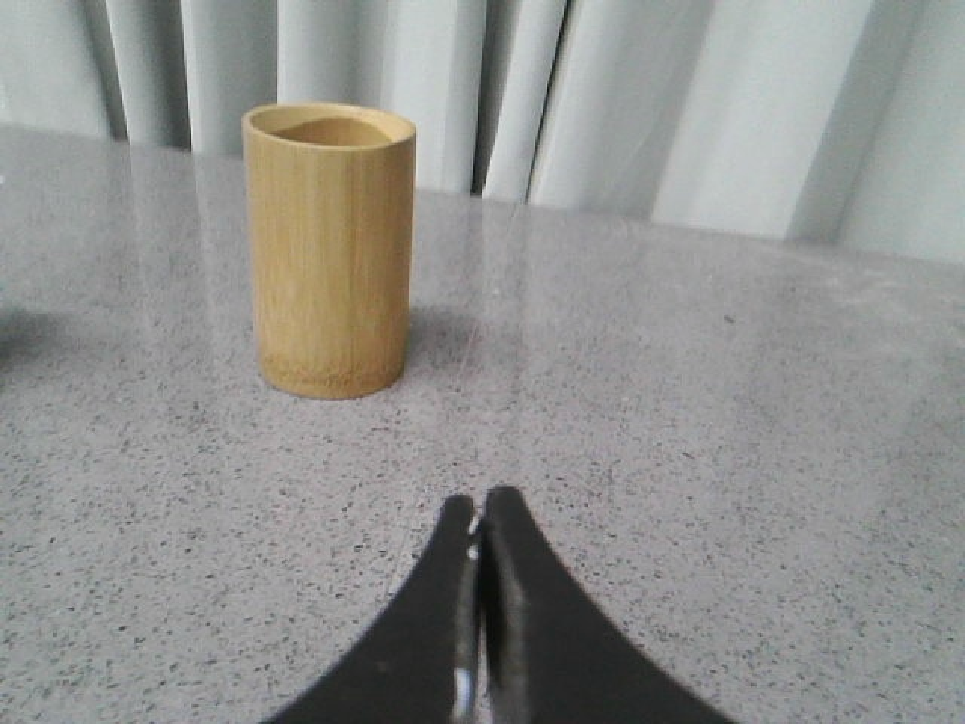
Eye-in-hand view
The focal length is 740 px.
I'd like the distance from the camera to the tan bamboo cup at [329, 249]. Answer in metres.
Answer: 0.336 m
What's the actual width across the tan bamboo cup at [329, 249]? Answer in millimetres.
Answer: 77 mm
